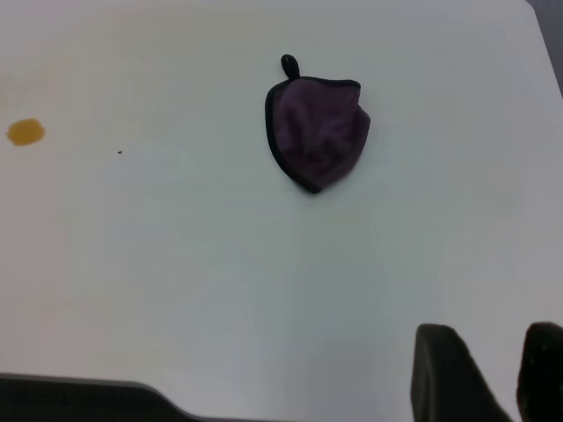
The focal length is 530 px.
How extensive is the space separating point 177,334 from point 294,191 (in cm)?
19.1

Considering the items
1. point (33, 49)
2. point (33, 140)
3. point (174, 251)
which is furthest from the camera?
point (33, 49)

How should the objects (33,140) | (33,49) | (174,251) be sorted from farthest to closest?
1. (33,49)
2. (33,140)
3. (174,251)

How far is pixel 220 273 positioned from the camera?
0.51 m

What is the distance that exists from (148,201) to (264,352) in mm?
197

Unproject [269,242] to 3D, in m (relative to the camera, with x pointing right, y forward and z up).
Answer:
(-0.007, 0.533, -0.027)

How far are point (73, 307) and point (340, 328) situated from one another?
0.24 meters

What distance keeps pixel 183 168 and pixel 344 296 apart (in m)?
0.22

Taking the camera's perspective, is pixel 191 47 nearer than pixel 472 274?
No

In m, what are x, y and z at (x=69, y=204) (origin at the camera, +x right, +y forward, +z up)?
(-0.209, 0.545, 0.011)

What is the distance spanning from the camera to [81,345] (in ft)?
1.55

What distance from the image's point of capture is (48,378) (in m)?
0.46

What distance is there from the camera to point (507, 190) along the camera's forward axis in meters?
0.58

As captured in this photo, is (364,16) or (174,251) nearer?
(174,251)

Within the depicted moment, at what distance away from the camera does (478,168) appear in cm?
59.4

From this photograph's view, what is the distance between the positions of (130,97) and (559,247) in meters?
0.49

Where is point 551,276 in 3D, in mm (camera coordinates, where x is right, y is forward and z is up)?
(268, 529, -60)

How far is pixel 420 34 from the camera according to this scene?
0.70 metres

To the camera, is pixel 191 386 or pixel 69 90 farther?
pixel 69 90

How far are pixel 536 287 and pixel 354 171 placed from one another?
8.36 inches

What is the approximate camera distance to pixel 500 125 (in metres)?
0.63

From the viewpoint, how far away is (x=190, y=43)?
675 millimetres

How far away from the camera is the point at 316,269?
520 millimetres
